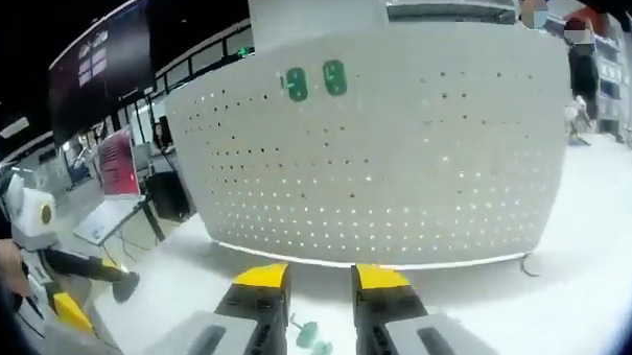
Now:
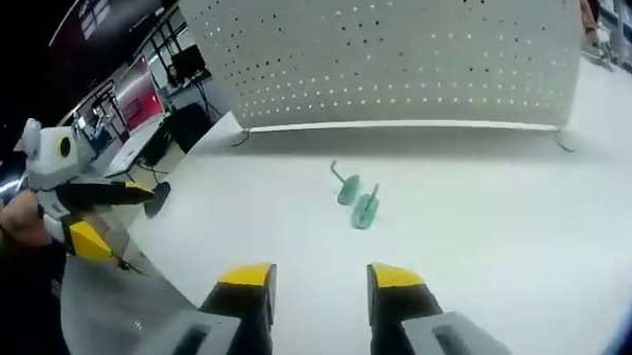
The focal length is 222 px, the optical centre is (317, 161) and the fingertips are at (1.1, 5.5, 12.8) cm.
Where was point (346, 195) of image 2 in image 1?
[304, 339]
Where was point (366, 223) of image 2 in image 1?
out of view
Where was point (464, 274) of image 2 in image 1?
out of view
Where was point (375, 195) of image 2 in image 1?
[331, 342]
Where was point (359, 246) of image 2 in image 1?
out of view
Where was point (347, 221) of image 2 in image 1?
out of view
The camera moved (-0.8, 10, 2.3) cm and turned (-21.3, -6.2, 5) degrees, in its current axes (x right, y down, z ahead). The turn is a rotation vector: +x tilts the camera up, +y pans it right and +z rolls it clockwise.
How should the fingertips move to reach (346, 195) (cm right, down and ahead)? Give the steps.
Match in image 1: (304, 339)
Lens distortion: too large to triangulate
Depth ≈ 28.1 cm
Right of the camera = (x - centre x) * depth / focal length = (346 - 317) * 28.1 / 222 = 3.7 cm
Down from the camera = (y - centre y) * depth / focal length = (195 - 161) * 28.1 / 222 = 4.3 cm
Offset = (right, down, depth) - fingertips = (3.7, 4.3, 28.1) - (1.1, 5.5, 12.8) = (2.6, -1.2, 15.3) cm
Between the fingers? no
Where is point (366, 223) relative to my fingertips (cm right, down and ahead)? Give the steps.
Match in image 1: out of view, so can't triangulate
Depth ≈ 24.2 cm
Right of the camera ≈ 5.5 cm
Down from the camera ≈ 7.1 cm
Offset = (right, down, depth) - fingertips = (5.5, 7.1, 24.2) - (1.1, 5.5, 12.8) = (4.4, 1.6, 11.4) cm
Between the fingers? no
